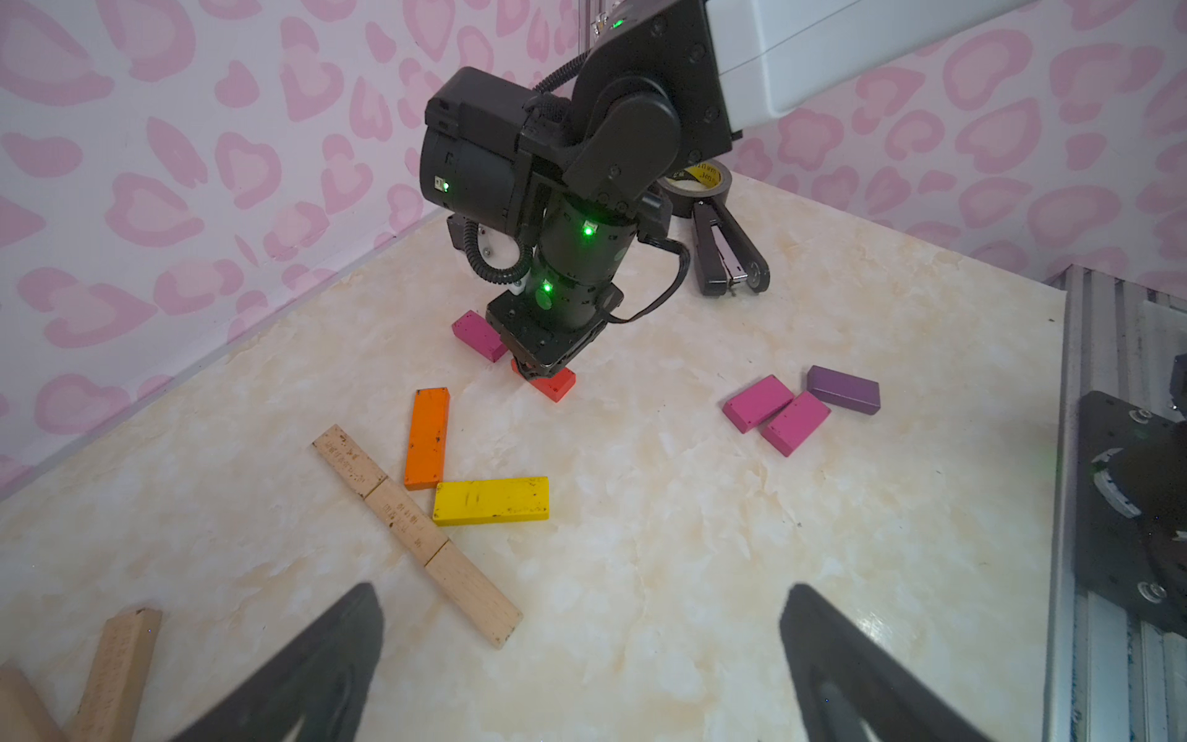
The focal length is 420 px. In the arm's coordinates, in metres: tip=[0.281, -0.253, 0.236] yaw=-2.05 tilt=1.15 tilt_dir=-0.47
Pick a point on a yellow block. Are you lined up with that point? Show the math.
Yellow block: pixel (493, 500)
Going straight down, the gripper lands at: (582, 685)
Error right in the image ≈ -0.071 m
Error up in the image ≈ 0.111 m
Image right, in the arm's axes = (cos(yaw), sin(yaw)) = (cos(-2.05), sin(-2.05)) = (-0.461, -0.887)
Image up, in the arm's axes = (-sin(yaw), cos(yaw)) = (0.887, -0.461)
Move = error right · image right + error up · image up = -0.071 · (-0.461, -0.887) + 0.111 · (0.887, -0.461) = (0.131, 0.012) m
Target = tip + move = (0.281, -0.253) + (0.131, 0.012) = (0.412, -0.241) m
Distance to move = √(0.131² + 0.012²) = 0.132 m
Lined up (within 0.02 m)? 0.132 ≥ 0.02, so no
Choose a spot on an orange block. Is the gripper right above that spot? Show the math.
Orange block: pixel (426, 437)
Going straight down, the gripper lands at: (582, 685)
Error right in the image ≈ -0.137 m
Error up in the image ≈ 0.163 m
Image right, in the arm's axes = (cos(yaw), sin(yaw)) = (cos(-2.05), sin(-2.05)) = (-0.461, -0.887)
Image up, in the arm's axes = (-sin(yaw), cos(yaw)) = (0.887, -0.461)
Move = error right · image right + error up · image up = -0.137 · (-0.461, -0.887) + 0.163 · (0.887, -0.461) = (0.208, 0.046) m
Target = tip + move = (0.281, -0.253) + (0.208, 0.046) = (0.489, -0.207) m
Distance to move = √(0.208² + 0.046²) = 0.213 m
Lined up (within 0.02 m)? 0.213 ≥ 0.02, so no
